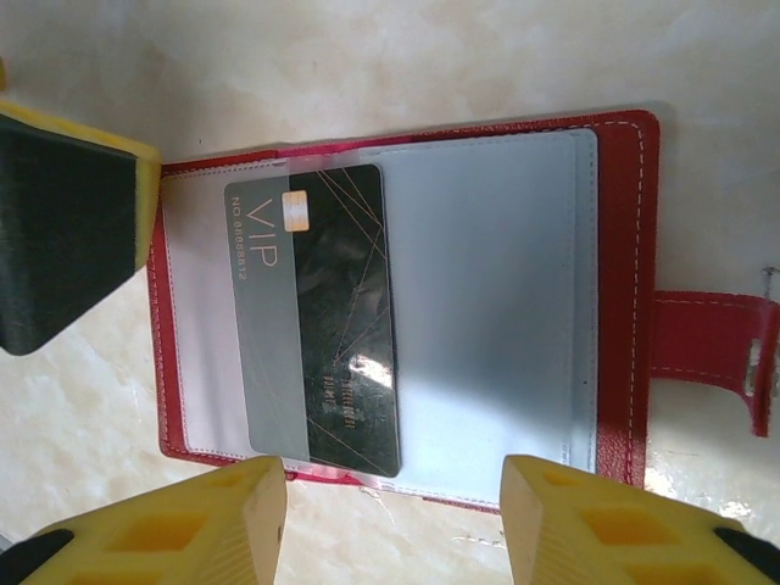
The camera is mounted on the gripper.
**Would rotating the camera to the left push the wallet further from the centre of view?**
yes

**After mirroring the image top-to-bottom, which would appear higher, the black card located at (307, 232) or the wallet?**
the wallet

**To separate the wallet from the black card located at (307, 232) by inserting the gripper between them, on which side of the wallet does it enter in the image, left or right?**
left

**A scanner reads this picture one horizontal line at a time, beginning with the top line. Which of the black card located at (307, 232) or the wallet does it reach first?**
the black card

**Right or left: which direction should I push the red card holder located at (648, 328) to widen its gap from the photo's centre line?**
right

